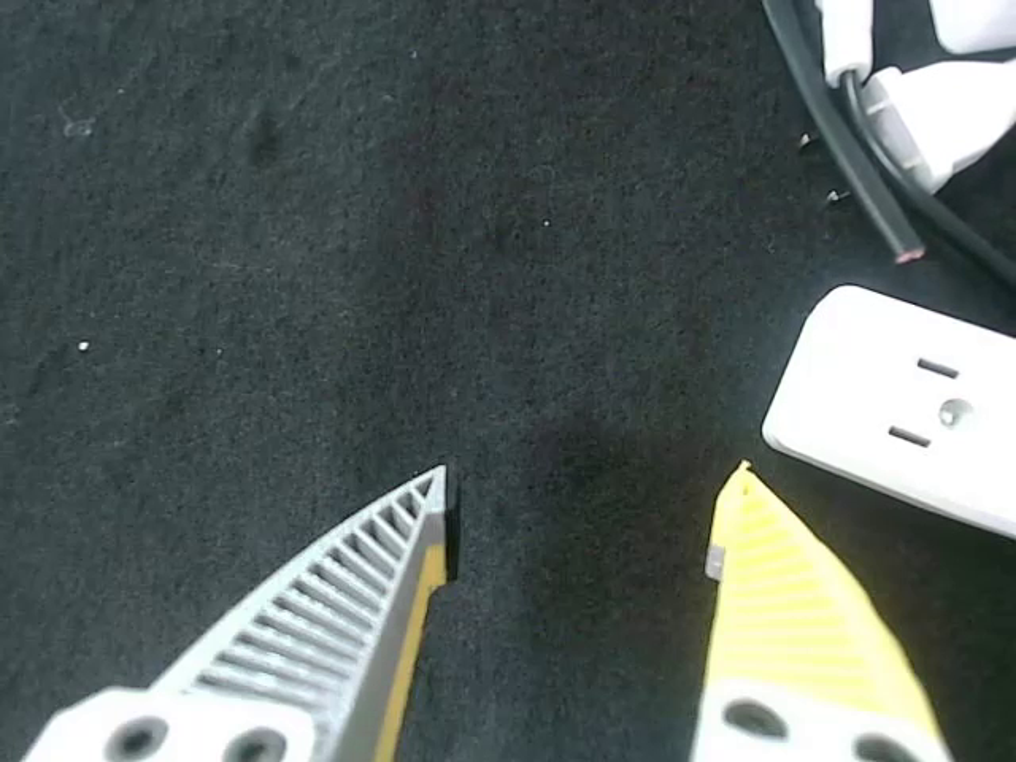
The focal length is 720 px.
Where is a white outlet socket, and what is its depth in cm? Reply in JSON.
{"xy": [905, 413], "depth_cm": 11.3}
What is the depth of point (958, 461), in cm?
11.0
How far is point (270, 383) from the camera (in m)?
0.151
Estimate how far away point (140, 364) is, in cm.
15.7
